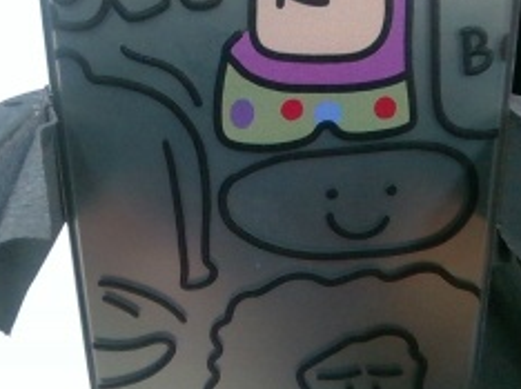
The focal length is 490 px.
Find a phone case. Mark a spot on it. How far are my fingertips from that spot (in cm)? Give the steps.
Where the fingertips would meet: at (273, 126), depth ≈ 10.8 cm
Phone case: at (281, 14), depth ≈ 7.3 cm
Ahead = object depth − fingertip depth = 7.3 − 10.8 = -3.5 cm
Right of the fingertips ≈ 0.0 cm
Down from the fingertips ≈ -1.6 cm
Distance = √(ahead² + right² + down²) = √((-3.5)² + 0.0² + (-1.6)²) = 3.8 cm
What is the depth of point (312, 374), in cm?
9.0
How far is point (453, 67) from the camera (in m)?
0.077
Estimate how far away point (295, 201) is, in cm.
8.1
